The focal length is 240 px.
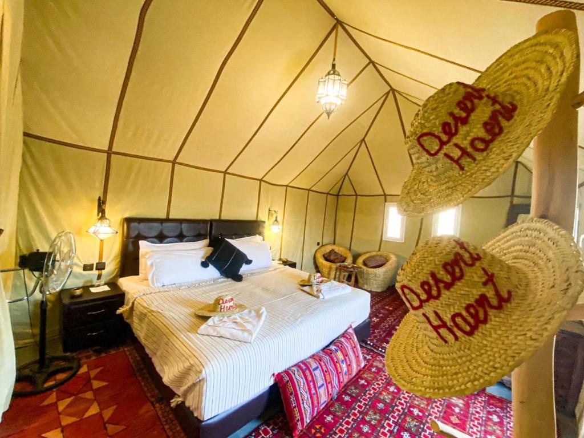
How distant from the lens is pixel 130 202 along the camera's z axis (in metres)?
2.88

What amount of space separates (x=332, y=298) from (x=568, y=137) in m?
2.33

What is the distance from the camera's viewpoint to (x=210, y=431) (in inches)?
55.4

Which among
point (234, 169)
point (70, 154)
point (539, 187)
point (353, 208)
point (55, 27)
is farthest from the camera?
point (353, 208)

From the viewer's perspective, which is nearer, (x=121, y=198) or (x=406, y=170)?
(x=121, y=198)

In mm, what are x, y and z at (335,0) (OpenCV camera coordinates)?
(355, -1773, 1946)

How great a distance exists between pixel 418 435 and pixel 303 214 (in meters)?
4.01

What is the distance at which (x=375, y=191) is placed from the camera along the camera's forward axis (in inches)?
215

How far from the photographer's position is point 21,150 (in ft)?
7.02

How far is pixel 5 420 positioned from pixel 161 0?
312cm

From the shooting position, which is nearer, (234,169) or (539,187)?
(539,187)

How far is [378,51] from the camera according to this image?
2398 mm

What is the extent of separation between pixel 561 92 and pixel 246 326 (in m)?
1.88

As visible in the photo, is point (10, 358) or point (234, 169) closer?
point (10, 358)

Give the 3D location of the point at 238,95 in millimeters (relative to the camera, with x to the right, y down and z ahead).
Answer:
(-583, -1351, 2619)

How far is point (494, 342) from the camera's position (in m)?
0.31

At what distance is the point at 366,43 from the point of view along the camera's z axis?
2.39 metres

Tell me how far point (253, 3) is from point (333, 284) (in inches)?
109

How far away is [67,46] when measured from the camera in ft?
5.85

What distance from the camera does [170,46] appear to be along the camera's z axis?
201cm

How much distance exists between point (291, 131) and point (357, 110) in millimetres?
1074

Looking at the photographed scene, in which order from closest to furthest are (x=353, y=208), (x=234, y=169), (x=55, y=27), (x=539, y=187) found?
(x=539, y=187)
(x=55, y=27)
(x=234, y=169)
(x=353, y=208)

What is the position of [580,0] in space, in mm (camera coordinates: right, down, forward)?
(1026, -776, 852)
